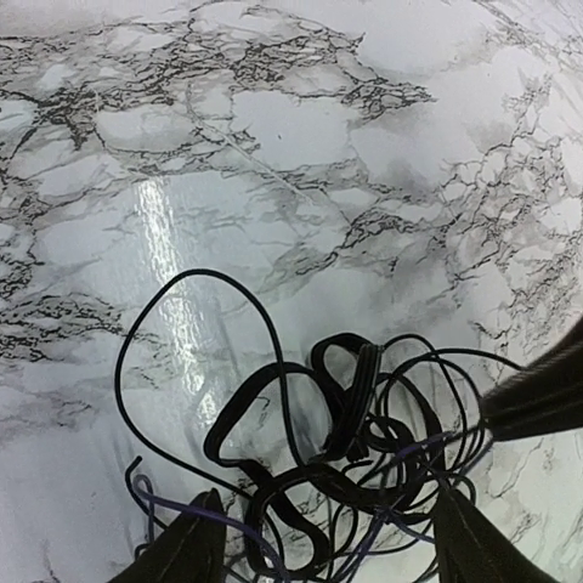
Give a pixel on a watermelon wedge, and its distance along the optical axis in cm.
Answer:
I can't tell, because I don't see any watermelon wedge.
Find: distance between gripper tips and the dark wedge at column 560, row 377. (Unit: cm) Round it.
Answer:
6 cm, roughly.
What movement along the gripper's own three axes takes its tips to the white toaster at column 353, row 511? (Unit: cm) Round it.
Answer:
I'd need a view that shows the white toaster, and this one doesn't.
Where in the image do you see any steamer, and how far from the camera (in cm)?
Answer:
I don't see the steamer anywhere in the frame.
